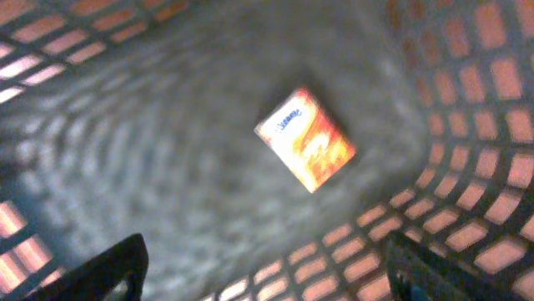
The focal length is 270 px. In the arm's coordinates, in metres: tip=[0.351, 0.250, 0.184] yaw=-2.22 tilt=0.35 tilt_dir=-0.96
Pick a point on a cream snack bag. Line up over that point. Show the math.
Cream snack bag: pixel (299, 132)
Where the gripper would land: (248, 166)
Error right in the image: about 0.042 m
Error up in the image: about 0.033 m
Image right, in the arm's axes = (cos(yaw), sin(yaw)) = (cos(-2.22), sin(-2.22)) = (-0.605, -0.797)
Image up, in the arm's axes = (-sin(yaw), cos(yaw)) = (0.797, -0.605)
Move = error right * image right + error up * image up = 0.042 * (-0.605, -0.797) + 0.033 * (0.797, -0.605) = (0.001, -0.053) m
Target = tip + move = (0.351, 0.250) + (0.001, -0.053) = (0.352, 0.197) m
Distance to move = sqrt(0.001^2 + (-0.053)^2) = 0.053 m
Lined up before the move (within 0.02 m)? 0.053 >= 0.02, so no
